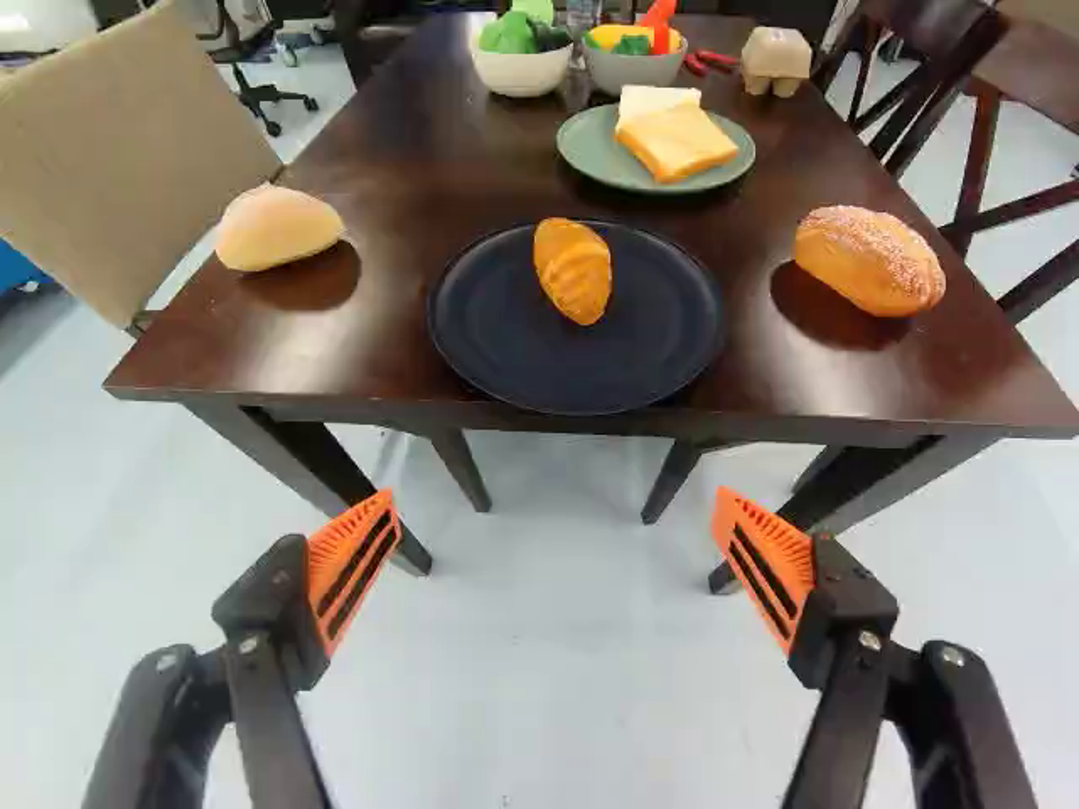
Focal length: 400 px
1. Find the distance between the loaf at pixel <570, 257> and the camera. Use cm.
33.7 centimetres
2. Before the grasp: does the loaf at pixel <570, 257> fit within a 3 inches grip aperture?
yes
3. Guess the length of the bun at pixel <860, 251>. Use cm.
13.0 centimetres
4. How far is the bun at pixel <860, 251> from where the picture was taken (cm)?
34.3 centimetres
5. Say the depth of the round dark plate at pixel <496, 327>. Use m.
0.348 metres
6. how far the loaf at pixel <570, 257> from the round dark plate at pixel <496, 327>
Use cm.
8.6 centimetres
